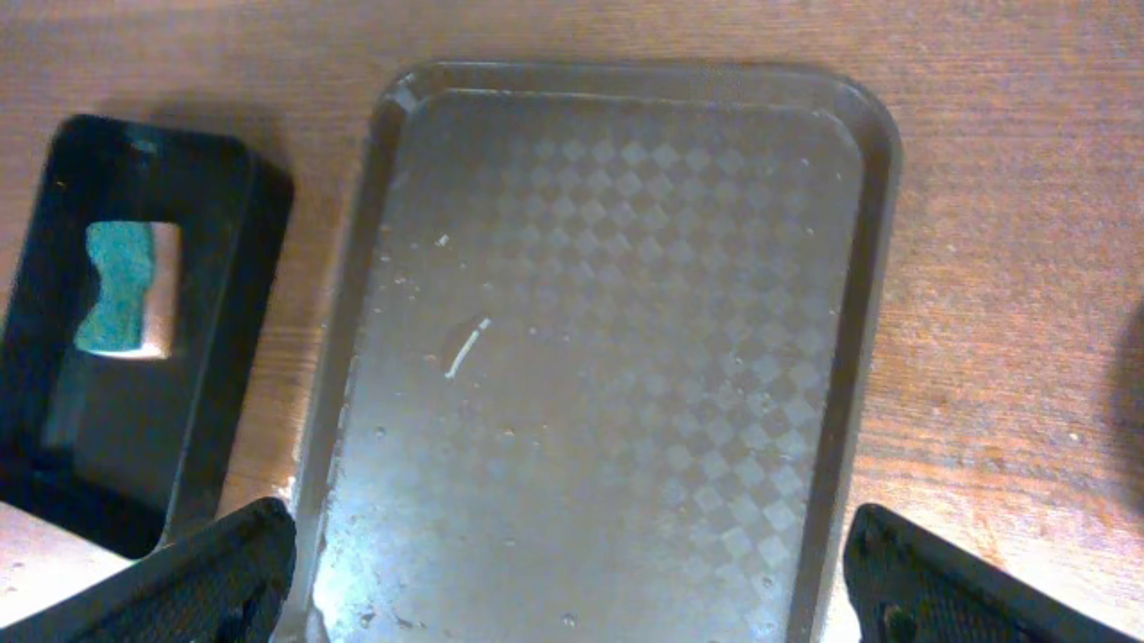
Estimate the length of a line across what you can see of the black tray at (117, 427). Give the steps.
Actual span ≈ 28.1 cm
Edges: (82, 534), (179, 133)
Span in pixels = sqrt((179 - 82)^2 + (534 - 133)^2) = 413 px
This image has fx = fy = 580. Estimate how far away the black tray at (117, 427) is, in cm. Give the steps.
Depth = focal length * actual span / span in pixels = 580 * 28.1 / 413 = 39.5 cm
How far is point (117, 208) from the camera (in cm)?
44.3
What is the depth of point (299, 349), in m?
0.383
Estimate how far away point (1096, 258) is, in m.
0.268
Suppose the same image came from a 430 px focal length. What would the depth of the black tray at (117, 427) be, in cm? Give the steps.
Depth = focal length * actual span / span in pixels = 430 * 28.1 / 413 = 29.3 cm
